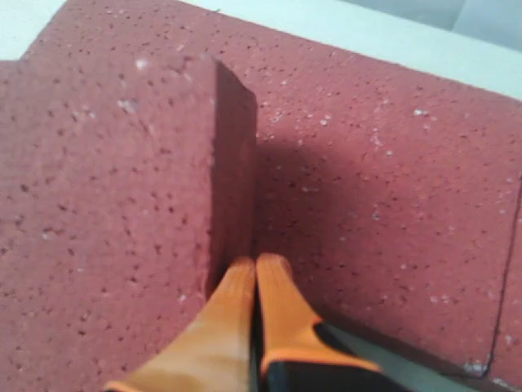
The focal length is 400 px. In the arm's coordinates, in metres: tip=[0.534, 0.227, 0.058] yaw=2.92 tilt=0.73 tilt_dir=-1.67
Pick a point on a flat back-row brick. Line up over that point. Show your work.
Flat back-row brick: at (383, 180)
Going straight down, the gripper lands at: (265, 296)
Error right in the picture ≈ 0.048 m
Error up in the picture ≈ 0.047 m
Picture right, in the arm's axes = (cos(yaw), sin(yaw)) = (cos(2.92), sin(2.92)) = (-0.976, 0.220)
Picture up, in the arm's axes = (-sin(yaw), cos(yaw)) = (-0.220, -0.976)
Move = error right × picture right + error up × picture up = 0.048 × (-0.976, 0.220) + 0.047 × (-0.220, -0.976) = (-0.057, -0.035) m
New position = tip + move = (0.534, 0.227) + (-0.057, -0.035) = (0.477, 0.192) m
Length of the move = √((-0.057)² + (-0.035)²) = 0.067 m
Lined up already (within 0.02 m)? 0.067 ≥ 0.02, so no
